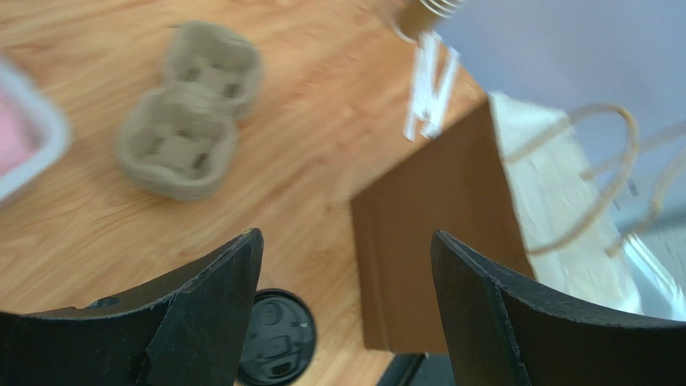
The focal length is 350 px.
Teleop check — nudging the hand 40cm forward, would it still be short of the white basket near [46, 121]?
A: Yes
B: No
B

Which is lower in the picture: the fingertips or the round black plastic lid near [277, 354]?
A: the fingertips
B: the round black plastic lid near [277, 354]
B

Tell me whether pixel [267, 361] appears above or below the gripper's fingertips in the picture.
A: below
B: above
A

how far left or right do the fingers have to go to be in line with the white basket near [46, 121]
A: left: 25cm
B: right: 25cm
A

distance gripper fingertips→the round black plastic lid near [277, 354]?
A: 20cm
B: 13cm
A

